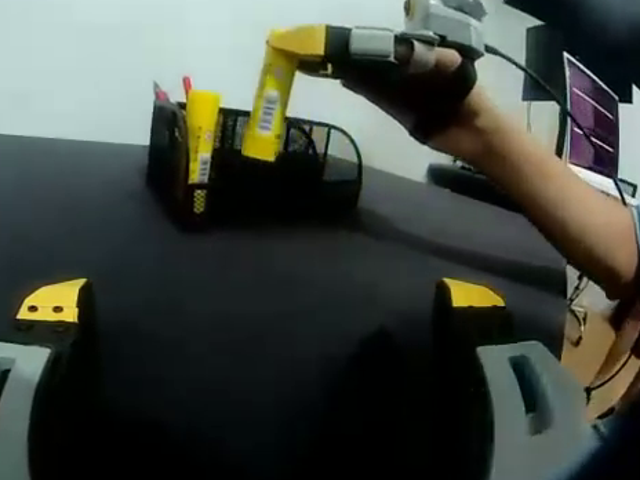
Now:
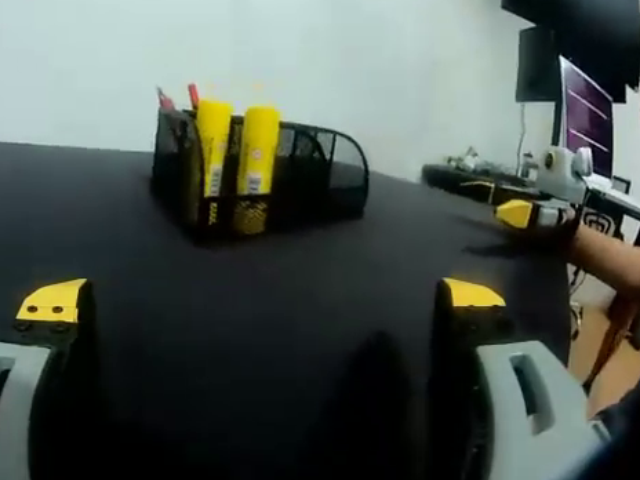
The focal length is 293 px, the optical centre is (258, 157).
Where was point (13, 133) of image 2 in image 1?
[14, 126]
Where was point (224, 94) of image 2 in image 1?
[224, 89]
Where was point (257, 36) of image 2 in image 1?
[258, 32]
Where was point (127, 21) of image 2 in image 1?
[128, 16]
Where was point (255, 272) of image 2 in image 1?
[241, 263]
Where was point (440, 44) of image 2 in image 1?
hidden
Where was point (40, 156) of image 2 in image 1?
[40, 149]
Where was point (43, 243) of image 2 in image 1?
[34, 230]
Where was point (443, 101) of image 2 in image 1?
hidden
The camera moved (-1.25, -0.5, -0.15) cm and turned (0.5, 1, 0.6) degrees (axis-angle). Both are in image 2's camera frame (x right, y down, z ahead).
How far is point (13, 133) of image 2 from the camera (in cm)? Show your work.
In image 1: (14, 126)
Lens distortion: too large to triangulate
Estimated depth: about 43.2 cm
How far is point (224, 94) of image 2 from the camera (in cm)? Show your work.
In image 1: (224, 89)
Lens distortion: small
Without the rotation = (224, 89) rotated by (-0.5, -1, -0.6) degrees = (218, 92)
Parallax in x = 218 - 224 = -6 px, too small to triangulate
Estimated depth: about 66.4 cm
